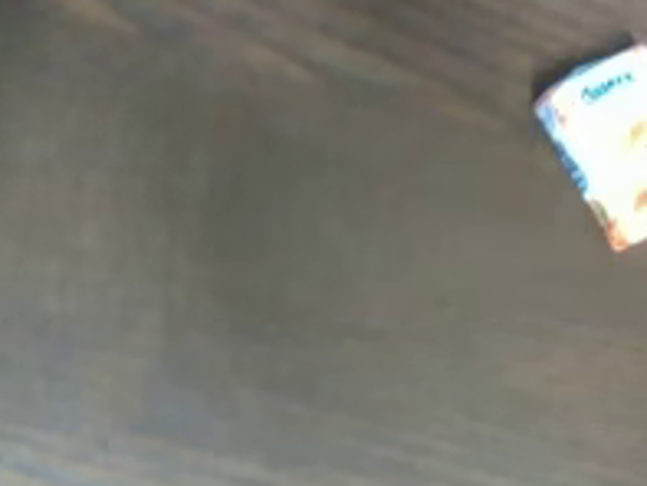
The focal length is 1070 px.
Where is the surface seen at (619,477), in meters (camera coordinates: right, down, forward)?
(0.124, 0.098, 0.434)

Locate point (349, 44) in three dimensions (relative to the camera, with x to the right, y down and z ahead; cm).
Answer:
(1.2, -8.4, 45.8)

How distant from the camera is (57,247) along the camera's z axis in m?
0.42

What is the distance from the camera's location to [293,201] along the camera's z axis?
439mm

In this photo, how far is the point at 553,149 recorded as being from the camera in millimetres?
462

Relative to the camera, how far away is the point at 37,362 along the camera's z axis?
0.41m

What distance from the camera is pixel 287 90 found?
1.474 feet

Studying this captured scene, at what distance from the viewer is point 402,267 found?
440mm

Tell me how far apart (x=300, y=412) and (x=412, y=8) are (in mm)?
181

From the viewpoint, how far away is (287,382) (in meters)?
0.42

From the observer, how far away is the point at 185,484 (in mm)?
409

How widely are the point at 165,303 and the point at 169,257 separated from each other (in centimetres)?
1.8

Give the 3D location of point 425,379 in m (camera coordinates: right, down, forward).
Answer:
(0.042, 0.055, 0.431)

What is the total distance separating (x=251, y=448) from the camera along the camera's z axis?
41.5 centimetres

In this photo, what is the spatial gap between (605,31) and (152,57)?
20.1cm
